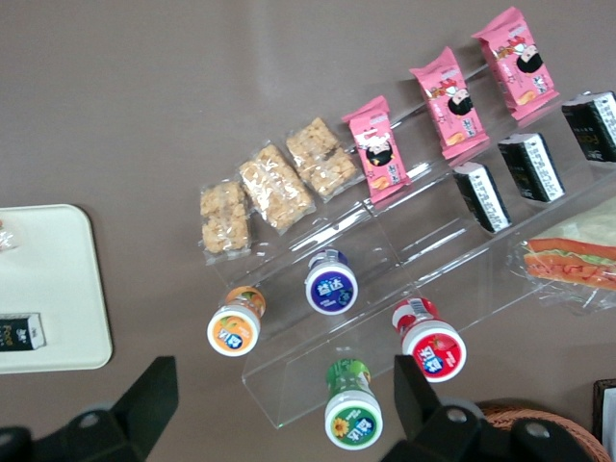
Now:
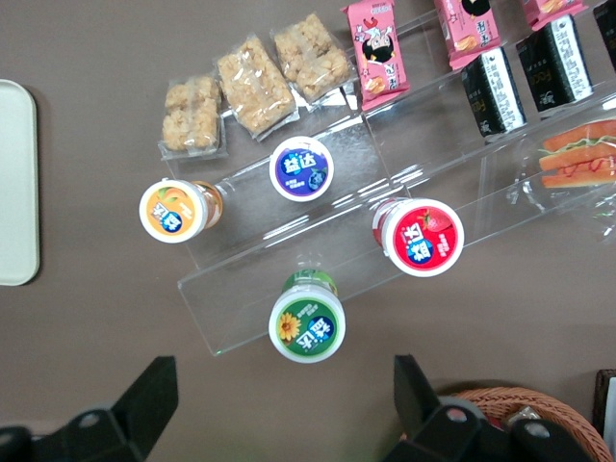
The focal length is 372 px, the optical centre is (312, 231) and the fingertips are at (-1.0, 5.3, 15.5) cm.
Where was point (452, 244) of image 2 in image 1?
[458, 358]
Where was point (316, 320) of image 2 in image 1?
[360, 420]
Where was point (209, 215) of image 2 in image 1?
[260, 325]
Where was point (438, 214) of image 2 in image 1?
[444, 337]
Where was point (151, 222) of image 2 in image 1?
[217, 343]
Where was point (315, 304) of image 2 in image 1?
[358, 410]
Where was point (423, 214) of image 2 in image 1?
[432, 339]
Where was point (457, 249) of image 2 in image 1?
[462, 360]
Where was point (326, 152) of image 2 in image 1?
[349, 274]
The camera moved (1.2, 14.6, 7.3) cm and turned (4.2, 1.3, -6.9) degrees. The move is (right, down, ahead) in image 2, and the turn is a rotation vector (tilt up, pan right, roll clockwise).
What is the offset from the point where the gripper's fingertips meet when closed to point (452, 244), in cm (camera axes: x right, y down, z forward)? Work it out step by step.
Same point in image 1: (458, 358)
Lens distortion: small
With the camera's turn undone = (458, 358) rotated by (-4.2, -1.3, 6.9) degrees = (434, 405)
Parallax in y = 405 - 244 = 161 px
Pixels from centre = 405 - 231 = 174 px
Depth = (focal length * move down - pixels from centre * move ahead) / parallax = (372 * 14.6 - 174 * 7.3) / 161 = (5431.2 - 1270.2) / 161 = 4161 / 161 = 25.8 cm
Right of the camera = (x - centre x) * depth / focal length = (452 - 312) * 25.8 / 372 = 9.7 cm
Down from the camera = (y - centre y) * depth / focal length = (244 - 231) * 25.8 / 372 = 0.9 cm
From the fingertips = (right, down, depth) - fingertips = (9.7, 0.9, 25.8) - (-1.0, 5.3, 15.5) = (10.7, -4.4, 10.3) cm
Is that point where the fingertips would close? no
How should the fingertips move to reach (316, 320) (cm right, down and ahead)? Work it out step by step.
Same point in image 1: (360, 420)
Lens distortion: small
With the camera's turn undone = (360, 420) rotated by (-4.2, -1.3, 6.9) degrees = (328, 459)
Parallax in y = 459 - 320 = 139 px
Pixels from centre = 459 - 231 = 228 px
Depth = (focal length * move down - pixels from centre * move ahead) / parallax = (372 * 14.6 - 228 * 7.3) / 139 = (5431.2 - 1664.4) / 139 = 3766.8 / 139 = 27.1 cm
Right of the camera = (x - centre x) * depth / focal length = (316 - 312) * 27.1 / 372 = 0.3 cm
Down from the camera = (y - centre y) * depth / focal length = (320 - 231) * 27.1 / 372 = 6.5 cm
From the fingertips = (right, down, depth) - fingertips = (0.3, 6.5, 27.1) - (-1.0, 5.3, 15.5) = (1.3, 1.2, 11.6) cm
Is that point where the fingertips would close? no
